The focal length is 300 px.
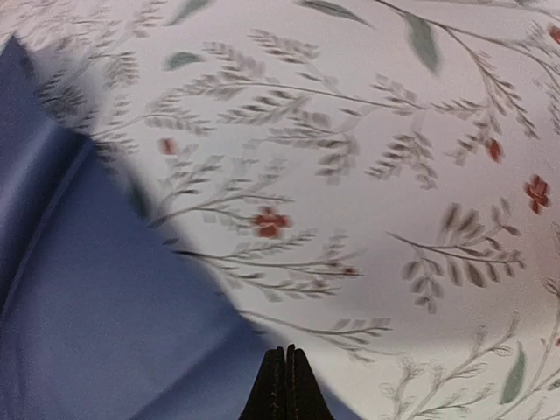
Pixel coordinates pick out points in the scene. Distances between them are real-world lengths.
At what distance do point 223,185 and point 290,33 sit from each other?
8.1 cm

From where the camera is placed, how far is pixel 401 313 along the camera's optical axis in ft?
0.370

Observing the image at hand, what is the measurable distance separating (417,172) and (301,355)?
8.5 centimetres

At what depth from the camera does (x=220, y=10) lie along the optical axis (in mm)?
137

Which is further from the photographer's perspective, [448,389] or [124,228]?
[124,228]

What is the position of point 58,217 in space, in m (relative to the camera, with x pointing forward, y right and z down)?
(0.146, -0.135, 0.005)

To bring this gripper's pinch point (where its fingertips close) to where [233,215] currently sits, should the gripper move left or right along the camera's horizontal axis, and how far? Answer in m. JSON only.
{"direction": "left", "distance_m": 0.022}

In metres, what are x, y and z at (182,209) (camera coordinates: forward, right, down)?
(0.132, -0.046, 0.000)

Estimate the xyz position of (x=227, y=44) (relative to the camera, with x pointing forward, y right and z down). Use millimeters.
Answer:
(135, -28, -84)

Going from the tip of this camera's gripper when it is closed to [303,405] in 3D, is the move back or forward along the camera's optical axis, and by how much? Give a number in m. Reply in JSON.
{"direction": "back", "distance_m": 0.032}

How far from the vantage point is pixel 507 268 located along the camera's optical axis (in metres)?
0.105

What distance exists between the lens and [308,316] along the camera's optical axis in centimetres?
12.0

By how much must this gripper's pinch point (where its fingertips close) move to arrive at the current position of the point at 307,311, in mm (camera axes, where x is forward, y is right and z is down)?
(26, 9, -9)

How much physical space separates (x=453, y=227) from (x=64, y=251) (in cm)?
20.4

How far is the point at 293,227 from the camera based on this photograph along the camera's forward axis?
123 millimetres

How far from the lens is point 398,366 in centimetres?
11.1

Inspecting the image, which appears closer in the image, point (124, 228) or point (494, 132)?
point (494, 132)

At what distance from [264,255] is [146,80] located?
0.374 ft

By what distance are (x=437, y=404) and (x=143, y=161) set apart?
0.186 metres

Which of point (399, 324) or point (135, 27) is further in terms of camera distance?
point (135, 27)

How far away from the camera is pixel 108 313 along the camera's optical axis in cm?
13.4

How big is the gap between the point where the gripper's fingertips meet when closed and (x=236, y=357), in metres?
0.039

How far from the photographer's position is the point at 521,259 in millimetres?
104

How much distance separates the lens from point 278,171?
126 mm

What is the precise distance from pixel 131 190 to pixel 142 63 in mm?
74
